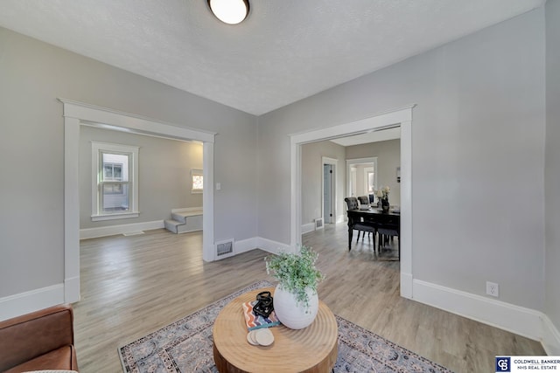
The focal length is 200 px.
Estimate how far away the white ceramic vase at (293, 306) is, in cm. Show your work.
Edge pixels: (273, 306), (318, 306)
True size ≈ 28.0 cm
Apparent size = 318 - 273 = 45 px
Distance from the camera = focal length * true size / apparent size = 200 * 28.0 / 45 = 124.4 cm
